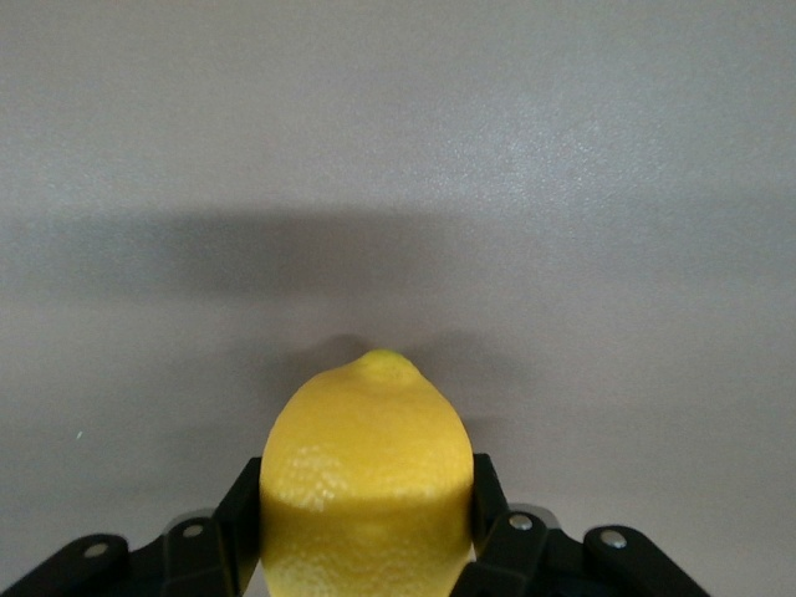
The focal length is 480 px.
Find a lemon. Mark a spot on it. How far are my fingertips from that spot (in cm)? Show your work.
Where the fingertips would meet: pixel (369, 475), depth ≈ 16.4 cm
Lemon: pixel (366, 473), depth ≈ 11.8 cm
Ahead = object depth - fingertip depth = 11.8 - 16.4 = -4.6 cm
Right of the fingertips ≈ 0.2 cm
Down from the fingertips ≈ -1.7 cm
Straight-line distance = sqrt(ahead^2 + right^2 + down^2) = sqrt((-4.6)^2 + 0.2^2 + (-1.7)^2) = 4.9 cm
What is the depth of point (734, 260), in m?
0.165
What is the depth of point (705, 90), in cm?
15.6
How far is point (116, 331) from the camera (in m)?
0.171
